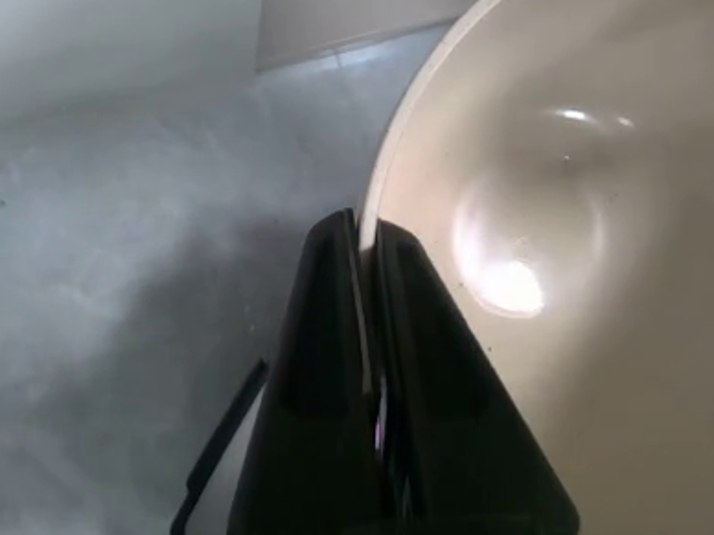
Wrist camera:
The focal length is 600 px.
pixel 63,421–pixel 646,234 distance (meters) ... 0.649
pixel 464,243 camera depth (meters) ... 0.174
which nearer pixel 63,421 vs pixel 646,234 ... pixel 646,234
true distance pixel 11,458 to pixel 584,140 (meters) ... 0.689
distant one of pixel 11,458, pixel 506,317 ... pixel 11,458
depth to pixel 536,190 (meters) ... 0.178
